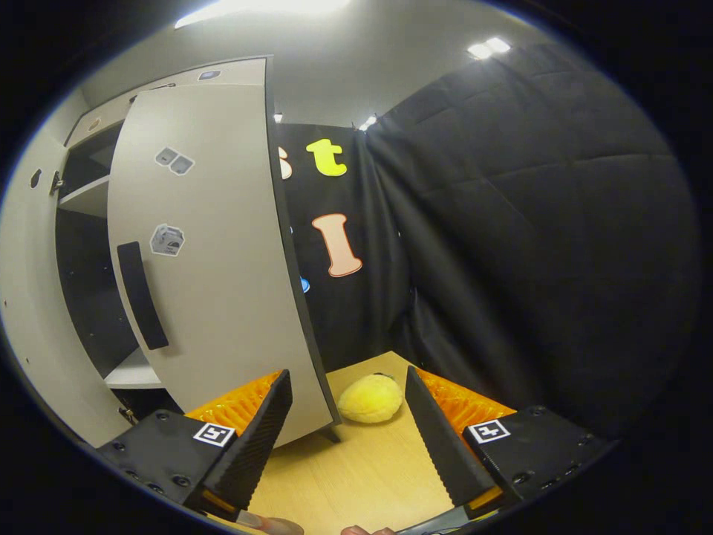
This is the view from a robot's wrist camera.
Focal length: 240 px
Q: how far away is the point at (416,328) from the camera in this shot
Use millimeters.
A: 1126 mm
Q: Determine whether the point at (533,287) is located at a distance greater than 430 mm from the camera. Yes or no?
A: yes
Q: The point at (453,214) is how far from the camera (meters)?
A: 0.837 m
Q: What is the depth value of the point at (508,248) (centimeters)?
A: 66.8 cm
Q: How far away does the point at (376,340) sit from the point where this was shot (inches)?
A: 42.9 in
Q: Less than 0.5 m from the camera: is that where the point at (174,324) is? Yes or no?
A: yes
